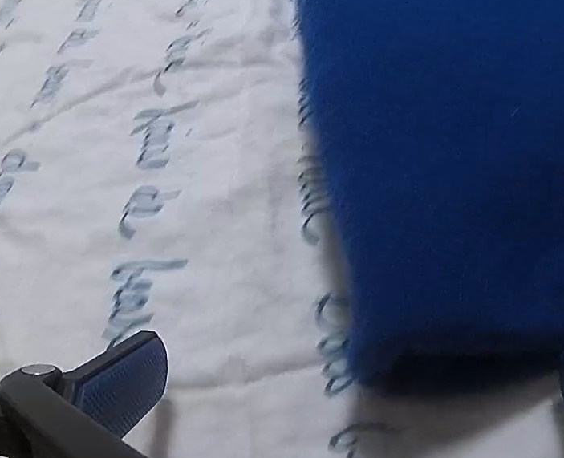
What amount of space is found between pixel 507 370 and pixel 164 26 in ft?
0.799

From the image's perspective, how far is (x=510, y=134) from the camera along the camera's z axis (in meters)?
0.168

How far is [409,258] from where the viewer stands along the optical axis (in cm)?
14.1

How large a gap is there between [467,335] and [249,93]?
0.156m

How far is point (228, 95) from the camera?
25.5cm

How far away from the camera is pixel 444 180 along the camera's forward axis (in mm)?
156

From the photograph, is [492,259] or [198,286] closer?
[492,259]

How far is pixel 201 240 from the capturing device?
0.663ft

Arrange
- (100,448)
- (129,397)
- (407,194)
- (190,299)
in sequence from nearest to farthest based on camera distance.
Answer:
(100,448) < (129,397) < (407,194) < (190,299)

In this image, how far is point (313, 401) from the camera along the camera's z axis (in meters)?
0.160

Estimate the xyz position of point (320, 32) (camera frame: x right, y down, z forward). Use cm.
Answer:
(1.3, -7.1, 21.2)

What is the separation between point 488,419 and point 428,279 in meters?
0.046

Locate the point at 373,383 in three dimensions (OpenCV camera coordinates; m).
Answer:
(0.022, 0.039, 0.147)

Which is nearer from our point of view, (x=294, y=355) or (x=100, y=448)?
(x=100, y=448)

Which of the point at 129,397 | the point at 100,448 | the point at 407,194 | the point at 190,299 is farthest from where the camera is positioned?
the point at 190,299

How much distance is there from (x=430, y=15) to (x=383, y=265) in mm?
113

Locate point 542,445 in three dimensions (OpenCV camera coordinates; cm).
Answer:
(6.7, 5.9, 14.1)

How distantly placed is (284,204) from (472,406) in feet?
0.309

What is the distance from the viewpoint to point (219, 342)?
17.5 centimetres

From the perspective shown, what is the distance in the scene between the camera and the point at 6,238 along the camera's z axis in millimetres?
211

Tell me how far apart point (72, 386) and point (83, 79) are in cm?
20.7

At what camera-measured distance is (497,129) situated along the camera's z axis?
169mm

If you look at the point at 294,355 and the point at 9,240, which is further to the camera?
the point at 9,240
